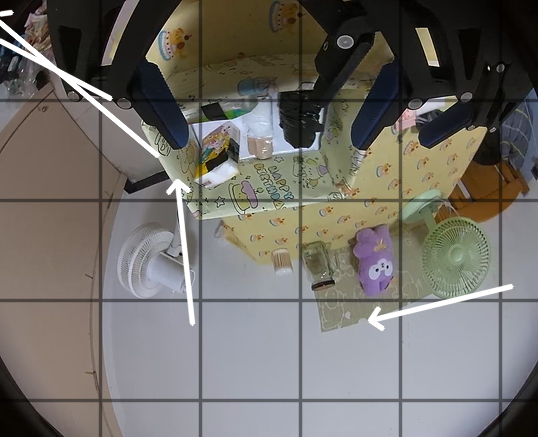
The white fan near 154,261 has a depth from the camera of 23.9 in.
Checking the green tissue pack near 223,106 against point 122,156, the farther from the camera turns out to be point 122,156.
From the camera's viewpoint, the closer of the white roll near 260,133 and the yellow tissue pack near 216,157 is the yellow tissue pack.
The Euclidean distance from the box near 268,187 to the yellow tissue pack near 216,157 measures 3.1 in.
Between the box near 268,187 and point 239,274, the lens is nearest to the box near 268,187.
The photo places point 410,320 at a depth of 19.8 in.
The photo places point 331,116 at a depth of 9.0 in.
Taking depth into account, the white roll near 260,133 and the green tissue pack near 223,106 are 3.5 in apart.
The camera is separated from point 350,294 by 24.2 in.
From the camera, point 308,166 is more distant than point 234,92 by 5.9 in.
